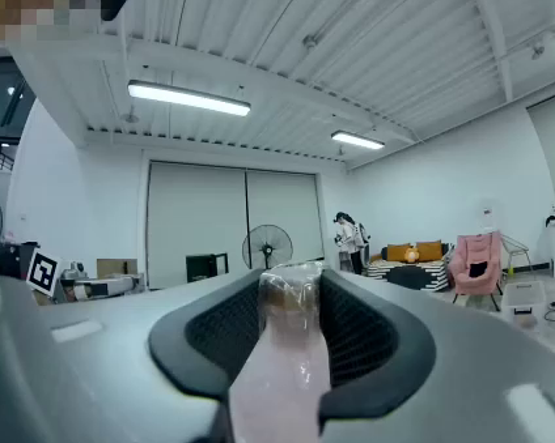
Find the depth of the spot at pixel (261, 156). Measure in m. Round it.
3.9 meters
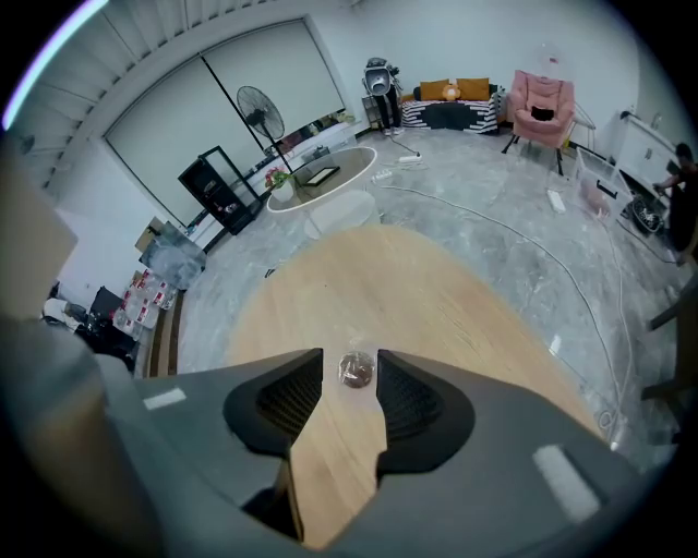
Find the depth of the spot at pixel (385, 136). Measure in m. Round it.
2.2 meters
